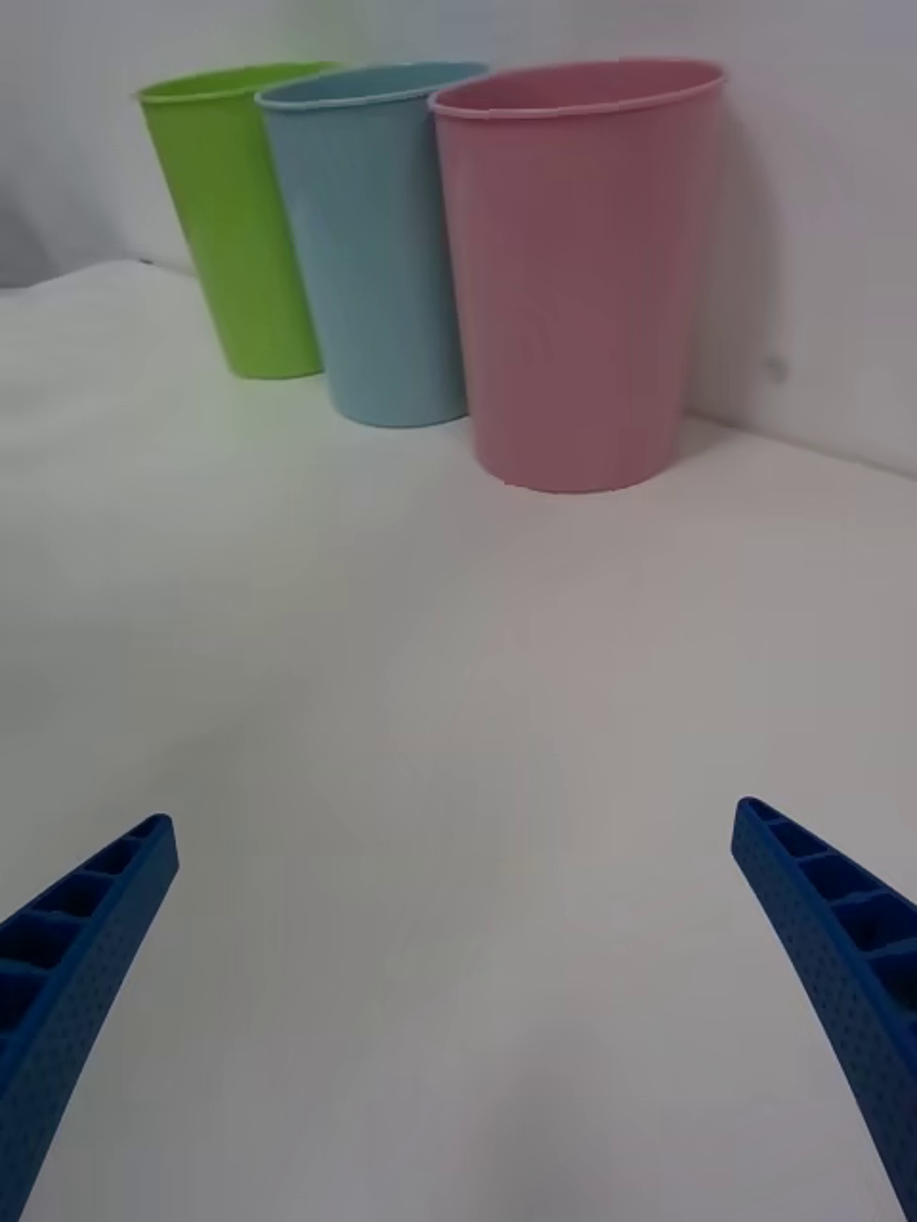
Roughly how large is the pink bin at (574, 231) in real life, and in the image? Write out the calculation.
Real size ≈ 26.7 cm
Opposite edges: (577, 63), (577, 489)
Size in pixels = 489 - 63 = 426 px
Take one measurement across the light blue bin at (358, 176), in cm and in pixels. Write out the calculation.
Real size ≈ 26.4 cm
Opposite edges: (370, 67), (370, 422)
Size in pixels = 422 - 67 = 355 px
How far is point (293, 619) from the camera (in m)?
0.437
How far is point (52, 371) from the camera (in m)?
0.767
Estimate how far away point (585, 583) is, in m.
0.436
